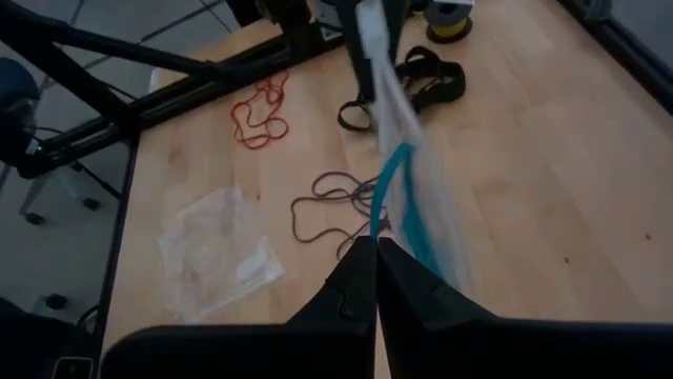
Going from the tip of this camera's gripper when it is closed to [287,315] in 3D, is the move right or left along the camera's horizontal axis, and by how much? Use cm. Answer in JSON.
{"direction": "left", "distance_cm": 6.8}

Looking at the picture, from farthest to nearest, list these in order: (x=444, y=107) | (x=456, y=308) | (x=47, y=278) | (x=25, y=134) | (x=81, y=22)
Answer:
(x=81, y=22), (x=47, y=278), (x=25, y=134), (x=444, y=107), (x=456, y=308)

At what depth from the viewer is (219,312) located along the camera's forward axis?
410 mm

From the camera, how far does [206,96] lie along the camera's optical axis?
0.617 metres

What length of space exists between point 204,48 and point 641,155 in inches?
29.31

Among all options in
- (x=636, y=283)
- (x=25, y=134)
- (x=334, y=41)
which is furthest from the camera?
(x=25, y=134)

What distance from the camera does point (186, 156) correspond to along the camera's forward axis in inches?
22.52

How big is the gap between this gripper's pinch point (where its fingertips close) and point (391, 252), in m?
0.022

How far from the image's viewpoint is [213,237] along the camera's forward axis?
46.9 centimetres

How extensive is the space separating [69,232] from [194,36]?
1410 mm

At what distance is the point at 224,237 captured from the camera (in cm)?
46.3

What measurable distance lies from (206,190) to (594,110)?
0.518m

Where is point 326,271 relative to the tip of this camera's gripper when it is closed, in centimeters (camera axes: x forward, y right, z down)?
(28.3, -2.5, 7.4)

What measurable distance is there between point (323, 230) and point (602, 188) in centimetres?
29.9

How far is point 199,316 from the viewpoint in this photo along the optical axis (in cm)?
41.6

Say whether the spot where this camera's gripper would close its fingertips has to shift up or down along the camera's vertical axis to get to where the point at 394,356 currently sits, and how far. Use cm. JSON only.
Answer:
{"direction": "down", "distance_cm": 2.0}

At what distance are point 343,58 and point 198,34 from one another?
2078 millimetres

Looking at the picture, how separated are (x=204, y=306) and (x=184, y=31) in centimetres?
243.8

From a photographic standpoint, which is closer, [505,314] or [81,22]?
[505,314]

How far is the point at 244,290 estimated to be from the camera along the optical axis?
0.414m

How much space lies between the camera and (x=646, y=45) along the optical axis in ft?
1.255

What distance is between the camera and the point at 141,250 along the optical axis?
502mm

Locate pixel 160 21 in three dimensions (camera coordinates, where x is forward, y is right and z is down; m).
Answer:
(2.491, -1.319, -1.247)

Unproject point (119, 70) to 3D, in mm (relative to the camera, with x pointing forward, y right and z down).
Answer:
(2344, -1526, -837)

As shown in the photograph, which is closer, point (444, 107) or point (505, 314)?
point (505, 314)

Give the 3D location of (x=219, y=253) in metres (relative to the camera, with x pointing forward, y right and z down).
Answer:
(0.452, -0.159, 0.083)

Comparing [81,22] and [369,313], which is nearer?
[369,313]
